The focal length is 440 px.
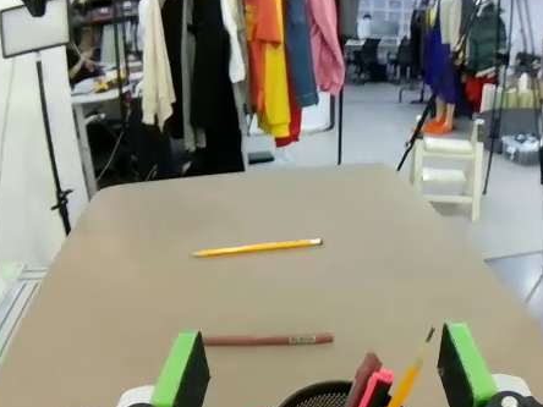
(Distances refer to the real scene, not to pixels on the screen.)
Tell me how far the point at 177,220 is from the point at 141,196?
14.5cm

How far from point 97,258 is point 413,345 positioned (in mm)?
449

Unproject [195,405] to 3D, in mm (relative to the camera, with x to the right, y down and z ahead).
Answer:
(-24, 61, 125)

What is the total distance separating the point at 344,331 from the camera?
44.9 cm

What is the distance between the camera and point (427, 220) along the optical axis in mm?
664

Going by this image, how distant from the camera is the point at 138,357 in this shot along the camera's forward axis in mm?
431

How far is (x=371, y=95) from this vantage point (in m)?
5.829

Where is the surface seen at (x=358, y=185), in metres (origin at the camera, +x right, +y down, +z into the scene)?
(0.159, -0.034, 0.801)

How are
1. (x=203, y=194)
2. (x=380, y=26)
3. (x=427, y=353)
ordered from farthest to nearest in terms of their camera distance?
(x=380, y=26) > (x=203, y=194) > (x=427, y=353)

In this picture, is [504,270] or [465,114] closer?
[504,270]

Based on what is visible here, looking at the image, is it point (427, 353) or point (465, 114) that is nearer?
point (427, 353)

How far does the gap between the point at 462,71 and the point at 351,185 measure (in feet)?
13.277

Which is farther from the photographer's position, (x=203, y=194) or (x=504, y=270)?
(x=504, y=270)

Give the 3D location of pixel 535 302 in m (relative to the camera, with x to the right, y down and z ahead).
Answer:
(1.254, 0.476, 1.832)

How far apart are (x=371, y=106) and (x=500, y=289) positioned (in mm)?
5467

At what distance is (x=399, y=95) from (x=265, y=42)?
4.406m

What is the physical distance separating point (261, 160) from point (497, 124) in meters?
1.888

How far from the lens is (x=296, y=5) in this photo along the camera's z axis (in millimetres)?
1725

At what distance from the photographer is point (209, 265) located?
1.921 feet

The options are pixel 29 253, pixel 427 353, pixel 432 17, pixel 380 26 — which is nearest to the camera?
pixel 427 353

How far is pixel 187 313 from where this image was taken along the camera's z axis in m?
0.495

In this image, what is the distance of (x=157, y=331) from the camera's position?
0.467 meters

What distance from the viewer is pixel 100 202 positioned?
2.630ft
